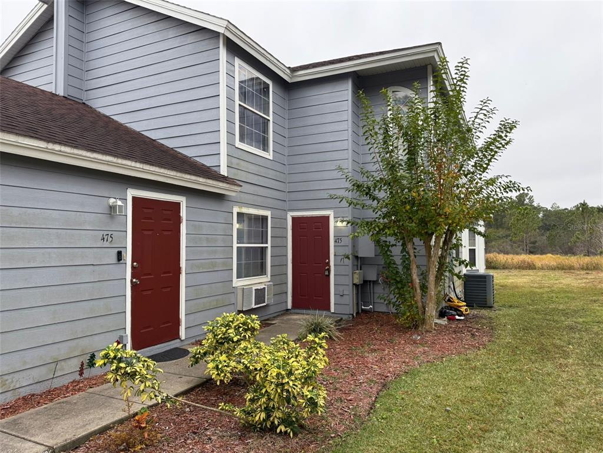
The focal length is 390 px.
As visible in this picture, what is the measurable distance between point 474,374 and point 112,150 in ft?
16.5

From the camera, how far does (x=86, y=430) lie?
294 cm

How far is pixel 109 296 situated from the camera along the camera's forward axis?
14.8 ft

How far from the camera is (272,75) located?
7824mm

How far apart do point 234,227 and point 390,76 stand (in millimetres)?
4534

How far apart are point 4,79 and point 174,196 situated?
314 cm

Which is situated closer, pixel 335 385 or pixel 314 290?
pixel 335 385

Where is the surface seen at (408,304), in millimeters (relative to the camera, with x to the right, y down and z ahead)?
(1851, 1334, 6656)

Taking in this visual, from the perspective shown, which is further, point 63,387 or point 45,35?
point 45,35

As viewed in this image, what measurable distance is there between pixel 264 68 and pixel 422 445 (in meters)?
6.86

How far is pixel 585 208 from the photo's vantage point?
1000 inches

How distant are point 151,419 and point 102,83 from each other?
6.76m

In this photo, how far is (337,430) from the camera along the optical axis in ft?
10.2

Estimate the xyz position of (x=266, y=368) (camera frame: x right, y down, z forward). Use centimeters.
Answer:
(-27, 110, 299)

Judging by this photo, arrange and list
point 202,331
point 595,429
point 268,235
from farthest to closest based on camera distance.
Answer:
point 268,235
point 202,331
point 595,429

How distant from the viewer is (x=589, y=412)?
11.1 feet

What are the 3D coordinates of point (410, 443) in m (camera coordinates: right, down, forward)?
(0.82, 1.62, 2.89)

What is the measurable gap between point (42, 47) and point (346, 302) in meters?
8.16

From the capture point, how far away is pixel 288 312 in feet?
26.5

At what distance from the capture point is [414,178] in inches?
239

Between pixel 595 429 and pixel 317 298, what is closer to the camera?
pixel 595 429

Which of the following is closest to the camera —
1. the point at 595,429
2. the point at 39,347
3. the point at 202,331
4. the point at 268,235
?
the point at 595,429

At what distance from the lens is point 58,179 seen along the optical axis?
4.01 metres
